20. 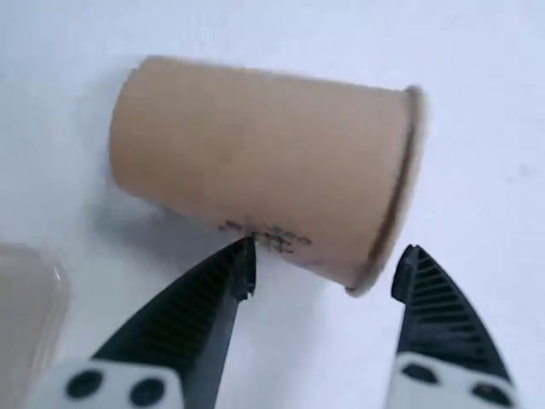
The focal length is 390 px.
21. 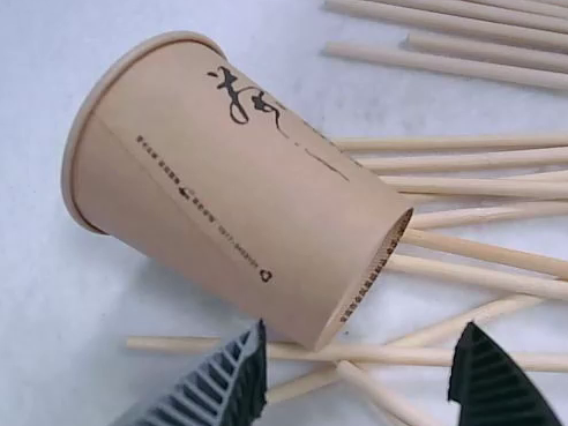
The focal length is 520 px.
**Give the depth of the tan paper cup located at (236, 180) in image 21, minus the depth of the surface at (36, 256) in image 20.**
-38 mm

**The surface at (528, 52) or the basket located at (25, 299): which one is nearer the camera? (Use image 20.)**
The basket located at (25, 299)

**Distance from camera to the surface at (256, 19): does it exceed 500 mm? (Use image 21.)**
No

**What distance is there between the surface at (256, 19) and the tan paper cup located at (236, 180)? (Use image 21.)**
122 mm

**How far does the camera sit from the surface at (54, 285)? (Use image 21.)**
195 mm

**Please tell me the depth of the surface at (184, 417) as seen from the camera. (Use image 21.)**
92 mm

